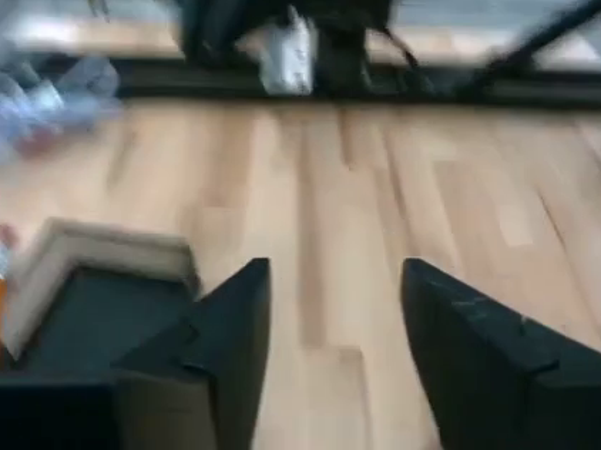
Question: Going 30 centimetres along the direction the fingers point: short of the organizer seen at (94, 309) still?
Options: Yes | No
Answer: No

Question: In which direction and by how much should the end effector translate sideways to align with the organizer seen at (94, 309)?
Options: 15.4 centimetres to the left | 15.4 centimetres to the right
Answer: 15.4 centimetres to the left

Question: Tell me the up/down offset of the organizer seen at (94, 309) relative to the end effector's line of sight in the wrist image.
Options: 13.1 centimetres down | 13.1 centimetres up
Answer: 13.1 centimetres down

